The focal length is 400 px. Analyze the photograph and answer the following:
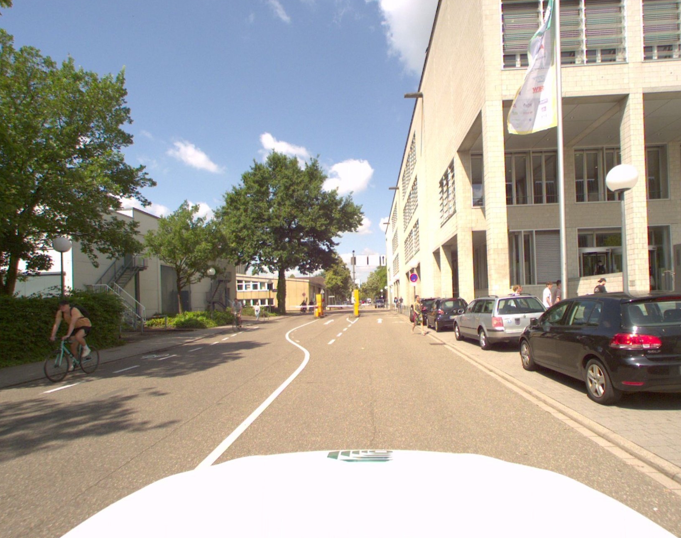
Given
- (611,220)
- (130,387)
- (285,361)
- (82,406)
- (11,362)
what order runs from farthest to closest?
(611,220), (11,362), (285,361), (130,387), (82,406)

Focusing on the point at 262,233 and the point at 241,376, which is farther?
the point at 262,233

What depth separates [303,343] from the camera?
14393 millimetres

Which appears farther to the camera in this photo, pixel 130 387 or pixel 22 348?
pixel 22 348

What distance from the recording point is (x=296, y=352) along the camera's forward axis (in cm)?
1181

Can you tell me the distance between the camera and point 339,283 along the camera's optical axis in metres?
75.1

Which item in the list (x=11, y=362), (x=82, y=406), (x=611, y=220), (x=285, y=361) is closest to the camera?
(x=82, y=406)

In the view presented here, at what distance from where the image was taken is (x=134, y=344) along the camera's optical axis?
1604 centimetres

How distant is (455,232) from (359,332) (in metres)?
8.11

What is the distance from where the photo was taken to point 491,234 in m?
15.8

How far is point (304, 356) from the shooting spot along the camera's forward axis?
10.8 meters

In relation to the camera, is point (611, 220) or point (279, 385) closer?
point (279, 385)

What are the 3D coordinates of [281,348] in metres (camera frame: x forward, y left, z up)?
(12.88, 1.87, -2.55)

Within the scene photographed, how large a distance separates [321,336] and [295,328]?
21.5 feet

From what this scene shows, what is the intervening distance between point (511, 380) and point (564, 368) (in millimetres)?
1018

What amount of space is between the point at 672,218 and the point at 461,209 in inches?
426

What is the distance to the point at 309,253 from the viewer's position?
50.0m

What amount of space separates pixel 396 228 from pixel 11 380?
203 ft

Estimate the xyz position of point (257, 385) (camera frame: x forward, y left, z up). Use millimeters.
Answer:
(7098, 1469, -2064)

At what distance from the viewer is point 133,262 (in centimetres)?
3027

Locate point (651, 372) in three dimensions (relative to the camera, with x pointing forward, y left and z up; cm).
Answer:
(458, -370, -121)

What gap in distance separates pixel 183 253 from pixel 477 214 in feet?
60.0

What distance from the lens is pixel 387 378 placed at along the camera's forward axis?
754cm
